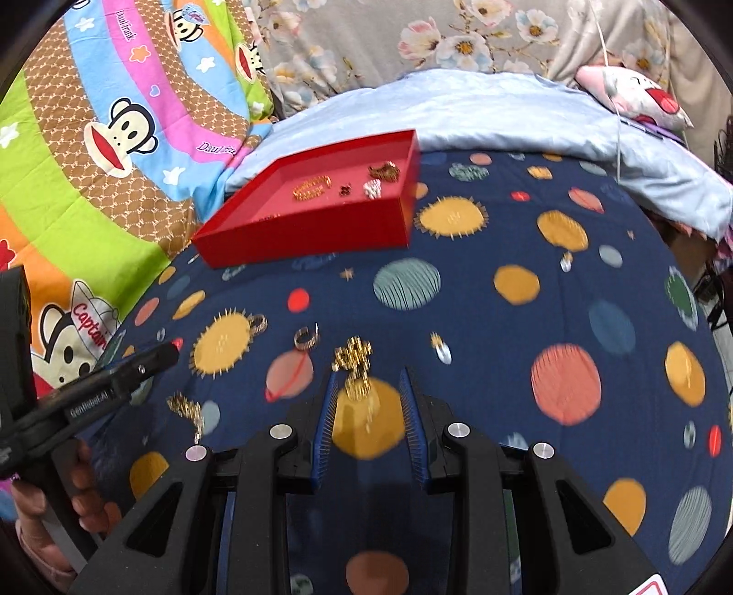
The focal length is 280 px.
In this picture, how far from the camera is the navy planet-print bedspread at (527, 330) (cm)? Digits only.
15.5

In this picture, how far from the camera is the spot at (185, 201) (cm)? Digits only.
45.3

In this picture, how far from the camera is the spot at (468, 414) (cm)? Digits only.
13.4

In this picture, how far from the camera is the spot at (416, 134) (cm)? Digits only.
34.3

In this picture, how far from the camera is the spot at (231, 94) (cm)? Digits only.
60.2

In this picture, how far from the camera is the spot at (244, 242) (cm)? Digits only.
26.2

